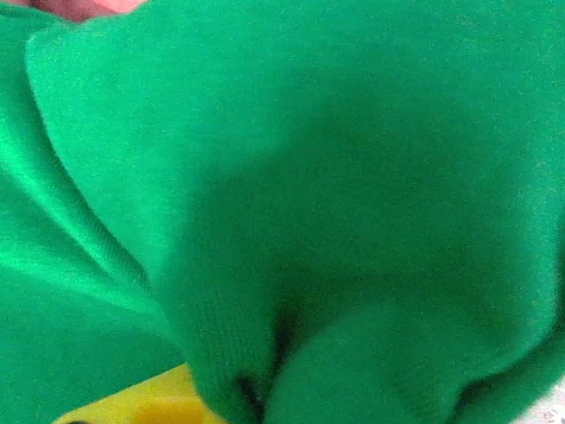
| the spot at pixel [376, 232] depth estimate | 7.6 centimetres |
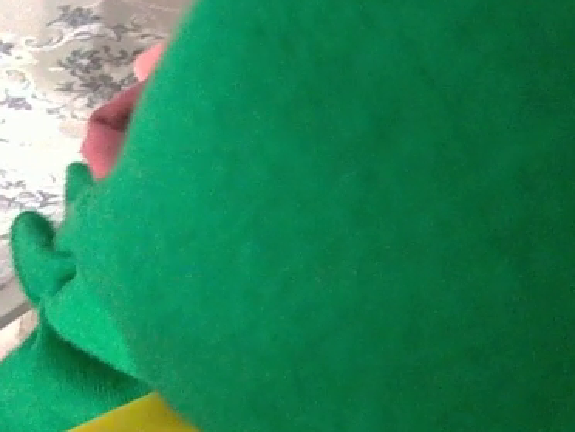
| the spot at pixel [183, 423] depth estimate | 7.5 centimetres |
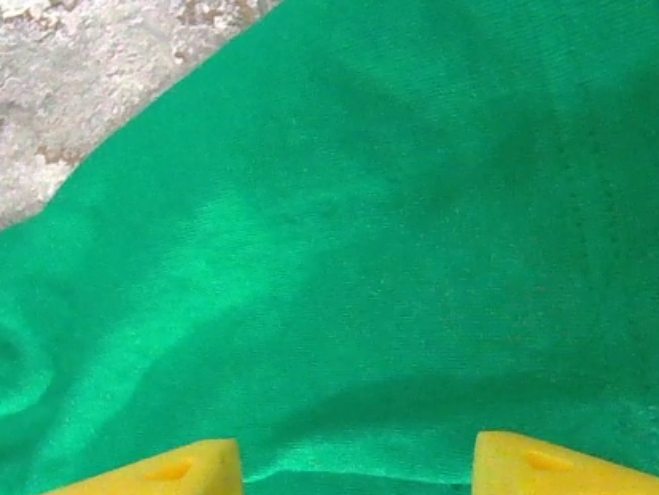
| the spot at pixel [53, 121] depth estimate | 18.7 centimetres |
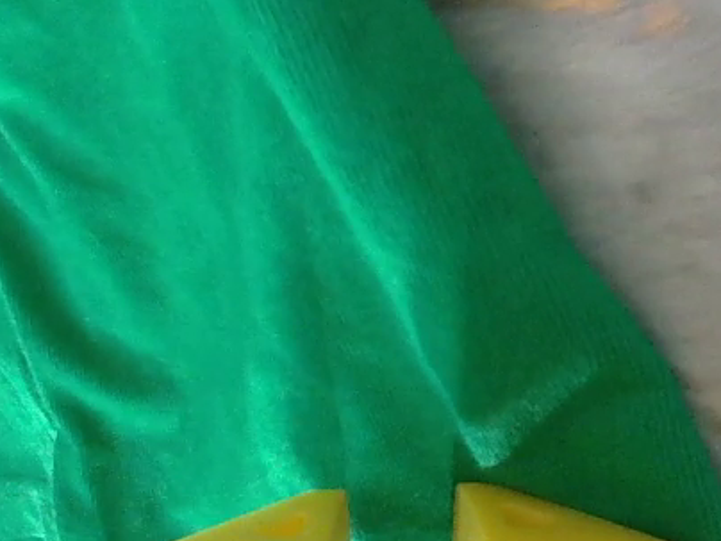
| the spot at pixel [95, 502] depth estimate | 15.9 centimetres |
